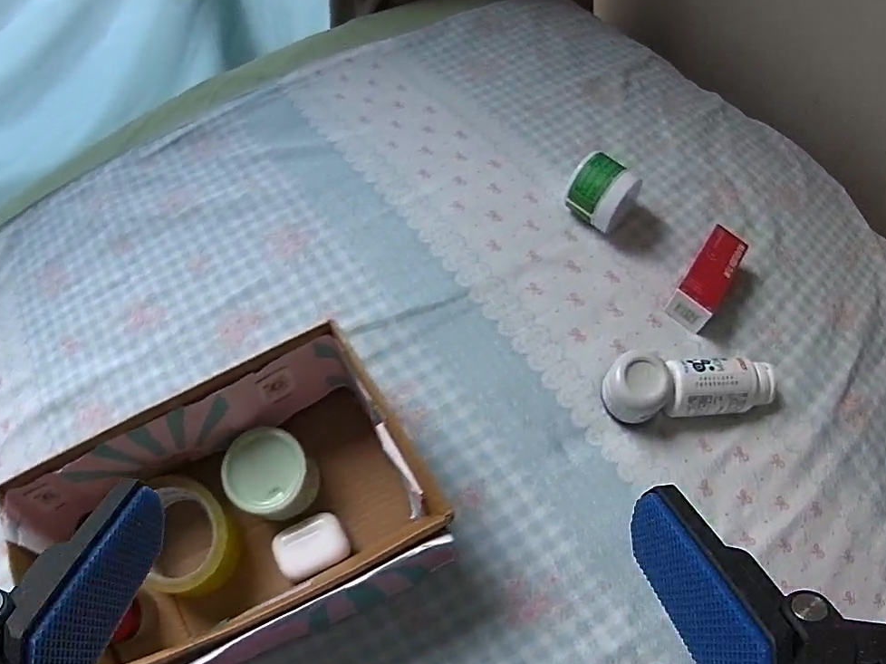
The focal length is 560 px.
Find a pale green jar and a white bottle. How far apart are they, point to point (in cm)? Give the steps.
Pale green jar: at (264, 472), depth ≈ 39.8 cm
White bottle: at (688, 386), depth ≈ 40.4 cm
Offset across the image ≈ 33.8 cm
Depth offset = 40.4 - 39.8 = 0.6 cm
Total distance = √(offset across the image² + depth offset²) = √(33.8² + 0.6²) = 33.8 cm
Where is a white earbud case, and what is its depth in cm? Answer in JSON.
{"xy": [311, 545], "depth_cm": 38.8}
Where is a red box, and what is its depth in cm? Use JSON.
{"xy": [713, 275], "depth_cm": 45.7}
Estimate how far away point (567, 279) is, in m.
0.510
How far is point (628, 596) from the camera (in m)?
0.365
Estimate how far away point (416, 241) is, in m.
0.539
